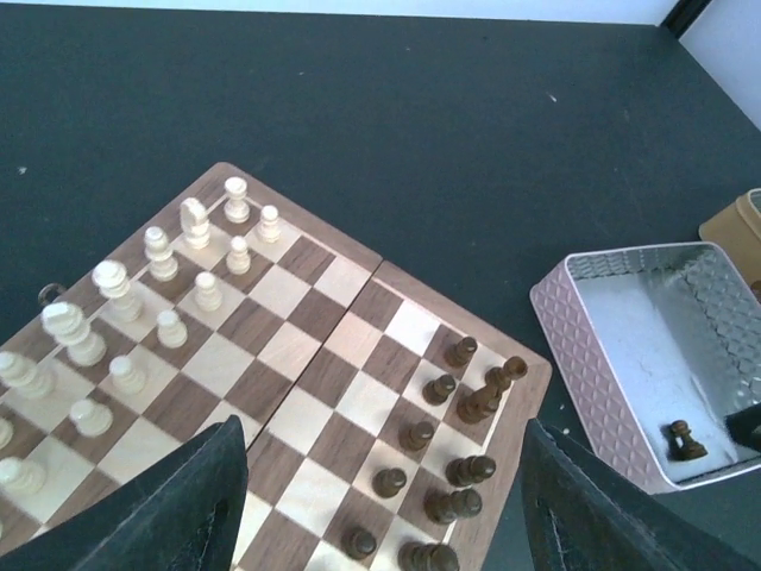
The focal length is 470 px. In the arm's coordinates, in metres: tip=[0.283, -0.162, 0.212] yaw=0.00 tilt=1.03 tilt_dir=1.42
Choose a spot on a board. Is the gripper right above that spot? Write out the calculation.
Board: pixel (324, 344)
Going straight down, the gripper lands at: (301, 527)
Error right in the picture ≈ 0.003 m
Error up in the picture ≈ 0.104 m
Picture right, in the arm's axes = (cos(yaw), sin(yaw)) = (cos(0.00), sin(0.00)) = (1.000, 0.000)
Picture up, in the arm's axes = (-sin(yaw), cos(yaw)) = (0.000, 1.000)
Move = error right × picture right + error up × picture up = 0.003 × (1.000, 0.000) + 0.104 × (0.000, 1.000) = (0.003, 0.104) m
Goal = tip + move = (0.283, -0.162) + (0.003, 0.104) = (0.286, -0.058) m
Distance to move = √(0.003² + 0.104²) = 0.104 m
Lined up (within 0.02 m)? 0.104 ≥ 0.02, so no
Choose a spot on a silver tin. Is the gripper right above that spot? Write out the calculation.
Silver tin: pixel (651, 327)
Going straight down, the gripper lands at: (301, 527)
Error right in the picture ≈ 0.283 m
Error up in the picture ≈ 0.163 m
Picture right, in the arm's axes = (cos(yaw), sin(yaw)) = (cos(0.00), sin(0.00)) = (1.000, 0.000)
Picture up, in the arm's axes = (-sin(yaw), cos(yaw)) = (0.000, 1.000)
Move = error right × picture right + error up × picture up = 0.283 × (1.000, 0.000) + 0.163 × (0.000, 1.000) = (0.283, 0.163) m
Goal = tip + move = (0.283, -0.162) + (0.283, 0.163) = (0.566, 0.001) m
Distance to move = √(0.283² + 0.163²) = 0.327 m
Lined up (within 0.02 m)? 0.327 ≥ 0.02, so no
